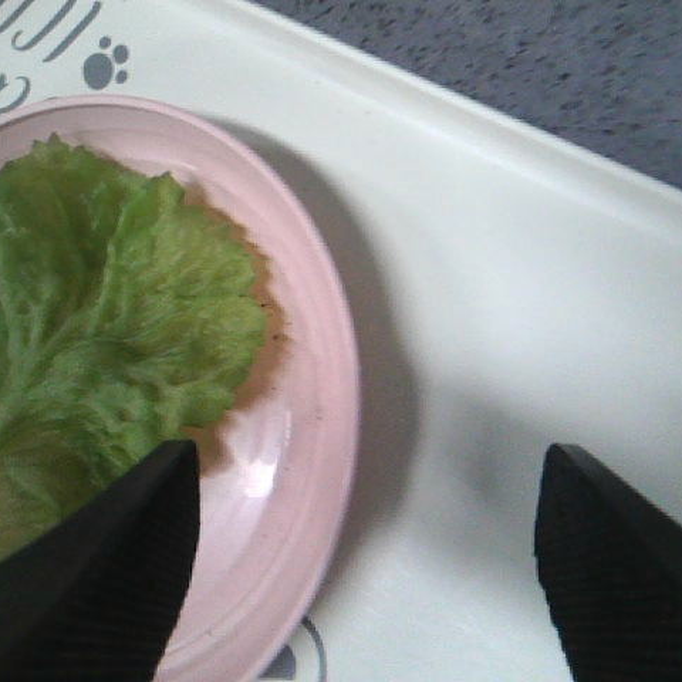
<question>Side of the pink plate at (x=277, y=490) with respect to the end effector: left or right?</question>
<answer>I'd say left.</answer>
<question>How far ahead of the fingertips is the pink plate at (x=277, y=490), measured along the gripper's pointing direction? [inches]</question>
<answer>3.4 in along the approach axis.</answer>
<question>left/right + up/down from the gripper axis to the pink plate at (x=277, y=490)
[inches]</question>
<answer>Shift 1.1 in left and 2.3 in down.</answer>
